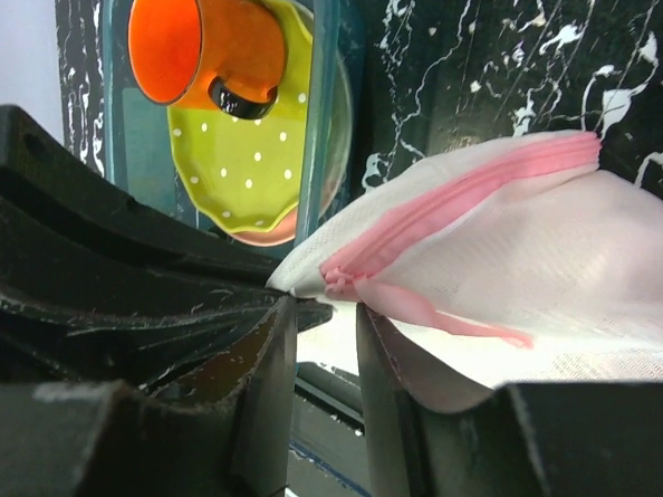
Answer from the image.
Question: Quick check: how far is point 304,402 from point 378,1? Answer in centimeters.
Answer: ~35.7 cm

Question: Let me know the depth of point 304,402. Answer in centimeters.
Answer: ~43.4 cm

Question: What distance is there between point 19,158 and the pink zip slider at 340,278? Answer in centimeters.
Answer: ~9.5 cm

